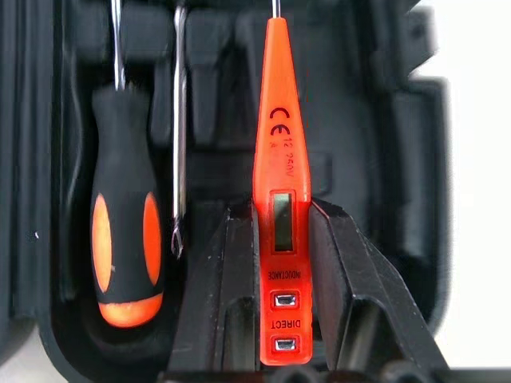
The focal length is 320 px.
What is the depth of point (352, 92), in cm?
13.6
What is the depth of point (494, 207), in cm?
14.7
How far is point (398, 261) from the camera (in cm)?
12.2
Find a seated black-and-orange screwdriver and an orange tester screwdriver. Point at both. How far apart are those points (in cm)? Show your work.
Seated black-and-orange screwdriver: pixel (124, 230), depth ≈ 10.4 cm
Orange tester screwdriver: pixel (275, 192), depth ≈ 9.1 cm
Gap across the image ≈ 5.1 cm
Depth gap = 10.4 − 9.1 = 1.3 cm
Distance = √(gap across the image² + depth gap²) = √(5.1² + 1.3²) = 5.3 cm
